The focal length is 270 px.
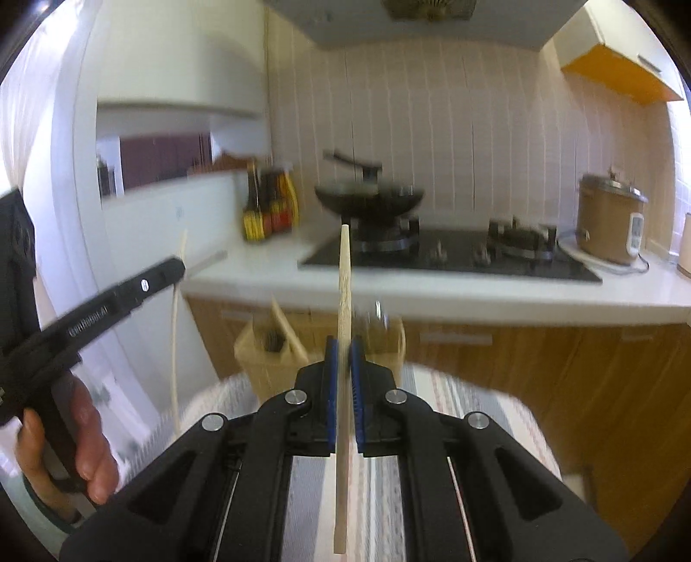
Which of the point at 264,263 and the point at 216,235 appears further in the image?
the point at 216,235

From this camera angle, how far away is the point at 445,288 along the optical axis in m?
0.444

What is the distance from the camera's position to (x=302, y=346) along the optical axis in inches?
12.56

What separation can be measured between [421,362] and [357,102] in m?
0.911

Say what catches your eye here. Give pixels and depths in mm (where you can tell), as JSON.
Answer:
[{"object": "woven utensil basket", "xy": [268, 363], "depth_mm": 268}, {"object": "striped tablecloth", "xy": [452, 393], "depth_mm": 351}, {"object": "wooden chopstick", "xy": [343, 329], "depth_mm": 125}, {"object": "rice cooker", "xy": [611, 225]}]

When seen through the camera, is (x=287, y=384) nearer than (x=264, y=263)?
Yes

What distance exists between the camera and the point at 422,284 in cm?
47.2

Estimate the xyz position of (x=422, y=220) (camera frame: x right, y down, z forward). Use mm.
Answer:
(294, -229, 956)

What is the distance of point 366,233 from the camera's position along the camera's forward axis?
0.727 meters

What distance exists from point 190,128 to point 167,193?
0.493 meters

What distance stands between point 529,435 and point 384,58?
115.5cm

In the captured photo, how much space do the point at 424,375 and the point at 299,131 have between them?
39.03 inches

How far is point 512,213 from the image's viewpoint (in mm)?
831

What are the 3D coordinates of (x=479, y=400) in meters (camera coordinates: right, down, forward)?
(0.198, 0.175, 0.328)

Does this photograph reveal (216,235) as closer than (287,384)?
No

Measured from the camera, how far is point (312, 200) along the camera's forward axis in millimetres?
1060

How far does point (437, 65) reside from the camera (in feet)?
2.260

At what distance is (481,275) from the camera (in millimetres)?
485
